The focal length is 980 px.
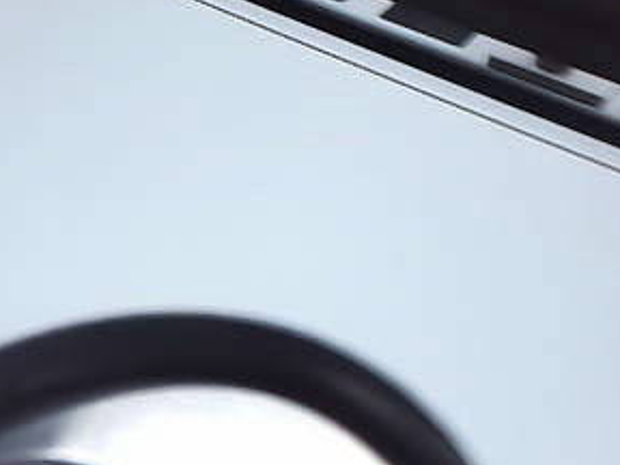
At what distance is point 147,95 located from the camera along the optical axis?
17.11 inches

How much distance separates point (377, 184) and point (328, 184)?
20mm

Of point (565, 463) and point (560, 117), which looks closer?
point (565, 463)

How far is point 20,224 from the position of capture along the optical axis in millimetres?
370

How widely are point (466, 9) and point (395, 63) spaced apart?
0.065 m

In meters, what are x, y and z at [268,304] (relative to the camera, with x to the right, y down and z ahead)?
(-0.015, 0.026, 0.347)

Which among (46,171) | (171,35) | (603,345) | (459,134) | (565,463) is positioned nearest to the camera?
(565,463)

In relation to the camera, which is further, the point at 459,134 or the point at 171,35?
the point at 171,35

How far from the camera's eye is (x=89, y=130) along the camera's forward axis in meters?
0.414

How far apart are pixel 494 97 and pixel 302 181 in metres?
0.107

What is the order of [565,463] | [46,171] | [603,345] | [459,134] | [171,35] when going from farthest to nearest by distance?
[171,35], [459,134], [46,171], [603,345], [565,463]

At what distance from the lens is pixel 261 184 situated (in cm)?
39.5

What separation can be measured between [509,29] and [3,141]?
0.817ft

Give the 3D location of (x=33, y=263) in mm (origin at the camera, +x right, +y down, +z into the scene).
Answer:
(-100, 11, 356)

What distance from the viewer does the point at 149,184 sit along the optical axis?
1.285ft

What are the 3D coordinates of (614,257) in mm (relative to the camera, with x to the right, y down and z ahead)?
(116, 9, 374)

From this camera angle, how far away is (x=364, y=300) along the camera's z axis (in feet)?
1.152

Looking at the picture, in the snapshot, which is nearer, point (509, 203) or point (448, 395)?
point (448, 395)

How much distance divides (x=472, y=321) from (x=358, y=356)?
0.149ft

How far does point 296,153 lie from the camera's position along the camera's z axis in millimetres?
411

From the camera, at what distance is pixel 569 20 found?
0.490 metres

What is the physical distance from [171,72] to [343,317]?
0.545ft

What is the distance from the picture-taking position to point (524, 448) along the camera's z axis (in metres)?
0.308
